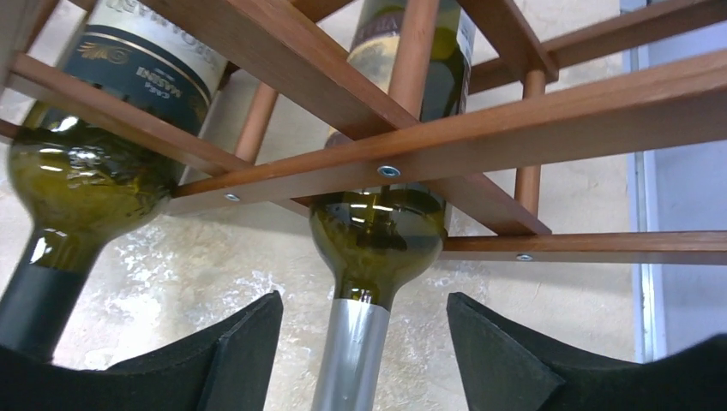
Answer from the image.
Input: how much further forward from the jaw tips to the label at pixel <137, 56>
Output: Something like 10.9 centimetres.
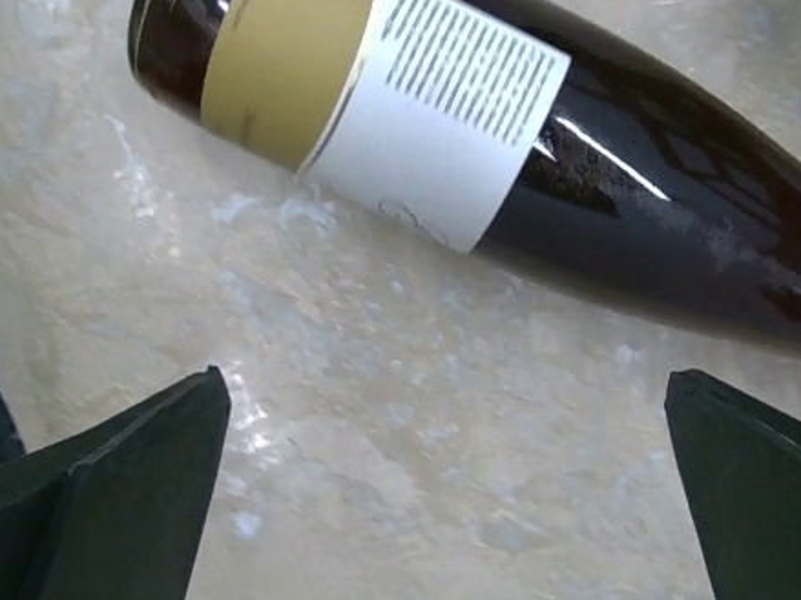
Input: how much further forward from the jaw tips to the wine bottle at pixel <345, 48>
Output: Something like 7.9 centimetres.
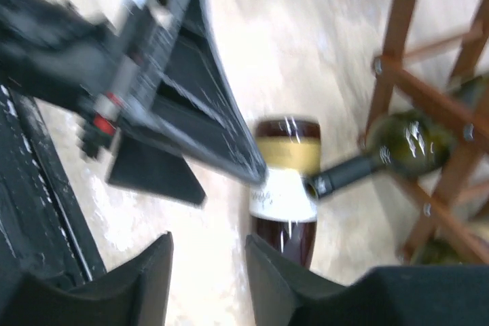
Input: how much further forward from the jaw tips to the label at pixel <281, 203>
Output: Something like 11.0 centimetres.
